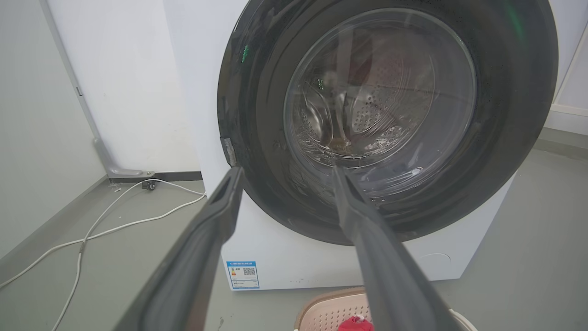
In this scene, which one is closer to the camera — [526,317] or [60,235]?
[526,317]

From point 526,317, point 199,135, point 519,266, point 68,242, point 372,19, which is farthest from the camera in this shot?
point 68,242

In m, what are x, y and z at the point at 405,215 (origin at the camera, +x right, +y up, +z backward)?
(0.212, -0.108, -0.421)

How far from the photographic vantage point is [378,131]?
1.445 ft

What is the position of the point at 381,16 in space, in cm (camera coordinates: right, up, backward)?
(11.8, 19.0, -29.9)

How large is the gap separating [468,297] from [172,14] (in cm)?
86.9

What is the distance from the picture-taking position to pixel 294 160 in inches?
15.66

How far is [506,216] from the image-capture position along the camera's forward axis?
0.80 metres

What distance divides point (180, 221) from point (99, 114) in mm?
600

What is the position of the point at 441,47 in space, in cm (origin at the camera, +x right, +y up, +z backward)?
(21.6, 16.2, -32.2)

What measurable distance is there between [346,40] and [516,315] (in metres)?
0.75

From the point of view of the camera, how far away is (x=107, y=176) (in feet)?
3.55

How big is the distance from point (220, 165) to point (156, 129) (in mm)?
788

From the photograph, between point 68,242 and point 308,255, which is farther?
point 68,242

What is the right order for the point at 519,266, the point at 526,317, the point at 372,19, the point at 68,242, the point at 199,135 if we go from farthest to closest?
1. the point at 68,242
2. the point at 519,266
3. the point at 526,317
4. the point at 199,135
5. the point at 372,19

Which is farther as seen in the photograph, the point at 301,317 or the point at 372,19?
the point at 301,317

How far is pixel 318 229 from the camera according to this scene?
1.418ft

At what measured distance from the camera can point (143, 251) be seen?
0.76 metres

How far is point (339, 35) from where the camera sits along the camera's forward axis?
0.32 metres

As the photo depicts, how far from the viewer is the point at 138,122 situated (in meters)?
0.99

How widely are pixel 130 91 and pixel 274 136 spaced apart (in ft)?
2.87

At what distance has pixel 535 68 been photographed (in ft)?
0.97

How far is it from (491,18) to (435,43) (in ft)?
0.22
